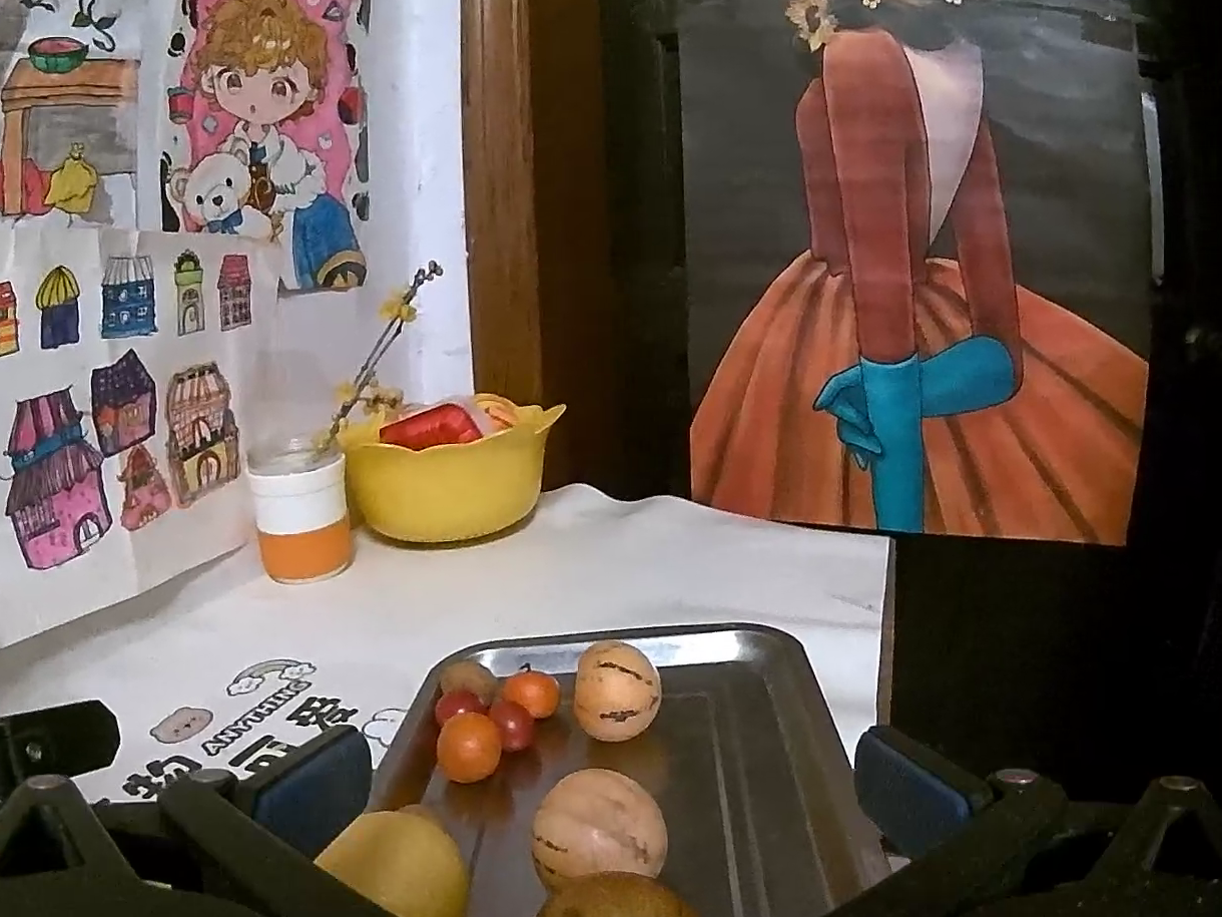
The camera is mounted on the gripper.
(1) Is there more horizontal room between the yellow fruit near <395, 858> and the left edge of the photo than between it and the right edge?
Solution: no
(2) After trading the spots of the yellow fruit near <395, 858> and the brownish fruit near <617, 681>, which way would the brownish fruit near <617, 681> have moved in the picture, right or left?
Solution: left
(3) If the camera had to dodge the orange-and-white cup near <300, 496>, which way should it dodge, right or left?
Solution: right
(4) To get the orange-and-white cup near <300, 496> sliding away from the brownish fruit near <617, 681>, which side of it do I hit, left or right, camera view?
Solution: right
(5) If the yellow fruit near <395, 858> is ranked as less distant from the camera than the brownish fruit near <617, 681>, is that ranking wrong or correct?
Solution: correct
